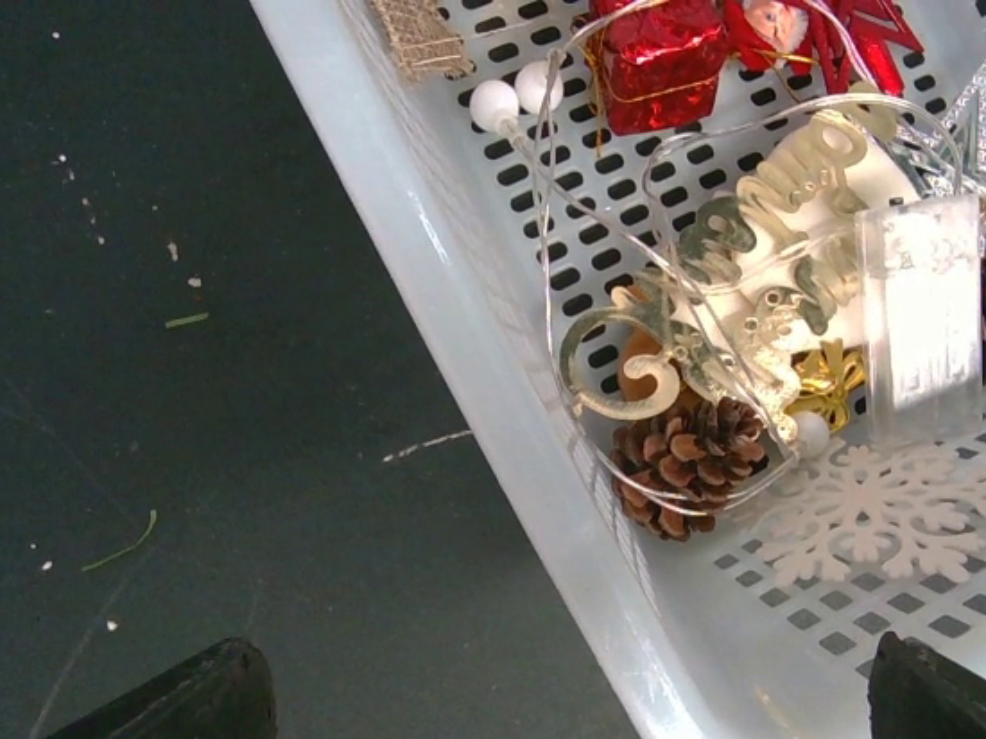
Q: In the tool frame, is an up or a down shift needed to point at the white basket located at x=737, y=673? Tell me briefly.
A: Move the gripper down.
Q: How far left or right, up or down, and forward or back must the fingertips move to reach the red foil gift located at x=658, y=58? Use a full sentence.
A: That's 0.022 meters to the right, 0.082 meters up and 0.155 meters forward.
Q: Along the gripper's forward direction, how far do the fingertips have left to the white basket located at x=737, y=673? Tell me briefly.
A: The white basket: 0.050 meters.
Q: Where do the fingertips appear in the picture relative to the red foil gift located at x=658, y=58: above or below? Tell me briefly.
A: In the picture, the fingertips are below the red foil gift located at x=658, y=58.
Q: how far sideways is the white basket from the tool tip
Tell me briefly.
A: Approximately 0.037 meters to the right.
